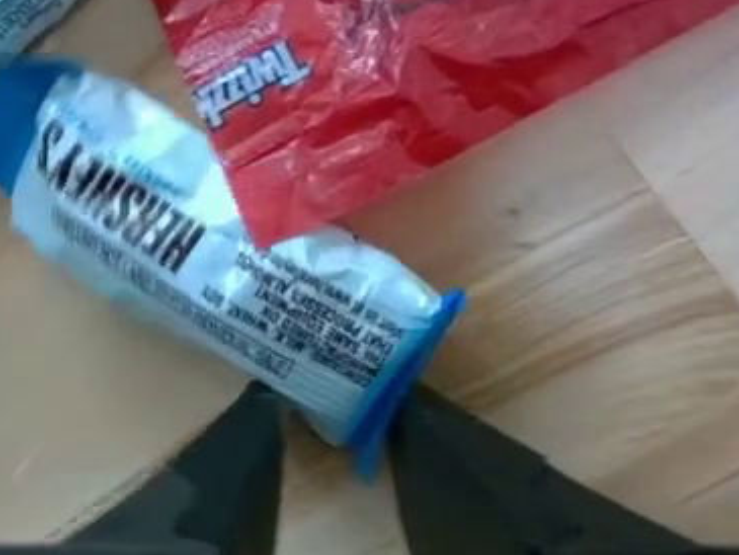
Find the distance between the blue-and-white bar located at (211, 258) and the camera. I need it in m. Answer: ~0.095 m
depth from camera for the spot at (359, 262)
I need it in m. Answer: ~0.096 m
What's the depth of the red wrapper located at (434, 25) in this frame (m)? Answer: ~0.097 m
